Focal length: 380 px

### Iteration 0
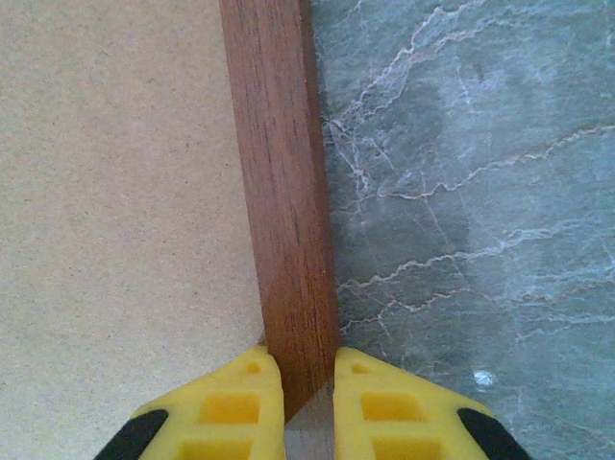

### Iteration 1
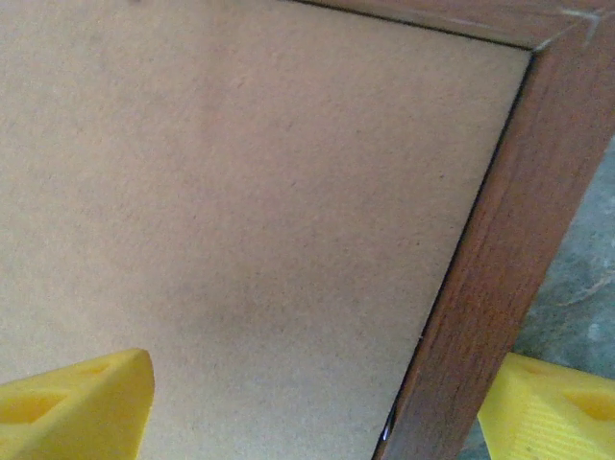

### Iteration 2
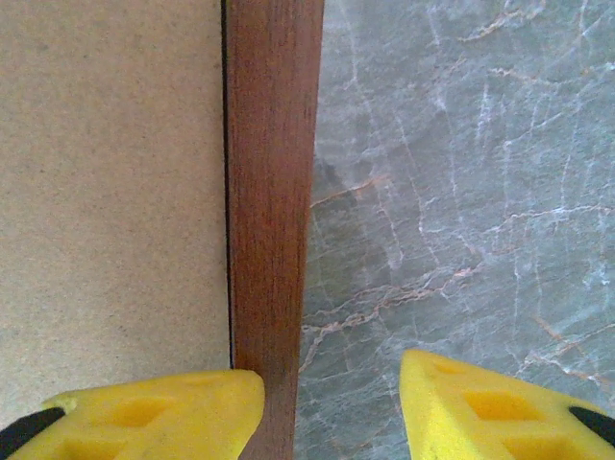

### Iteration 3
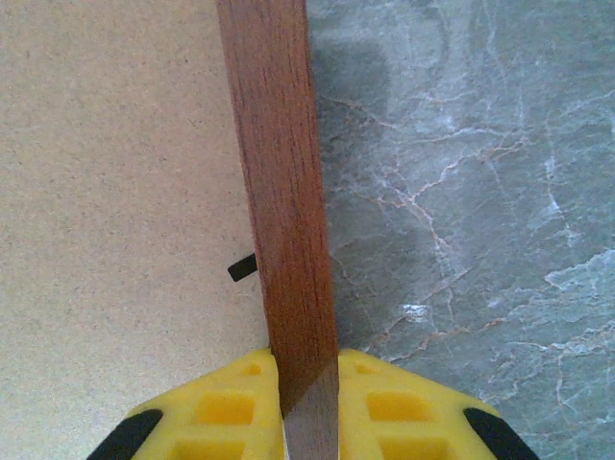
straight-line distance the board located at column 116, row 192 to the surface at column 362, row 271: 2.5 inches
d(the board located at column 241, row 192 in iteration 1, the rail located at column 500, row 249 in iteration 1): 2.5 inches
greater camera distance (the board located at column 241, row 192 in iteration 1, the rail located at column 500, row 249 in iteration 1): the board
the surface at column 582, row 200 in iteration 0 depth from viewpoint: 3.2 inches
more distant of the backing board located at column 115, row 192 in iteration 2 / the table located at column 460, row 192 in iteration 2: the table
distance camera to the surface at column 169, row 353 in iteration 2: 3.4 inches
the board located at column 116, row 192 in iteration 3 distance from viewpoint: 3.5 inches
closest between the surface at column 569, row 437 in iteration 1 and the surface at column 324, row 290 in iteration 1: the surface at column 569, row 437 in iteration 1
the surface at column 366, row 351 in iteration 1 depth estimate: 4.0 inches
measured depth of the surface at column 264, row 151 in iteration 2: 2.7 inches
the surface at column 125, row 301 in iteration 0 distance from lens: 4.2 inches
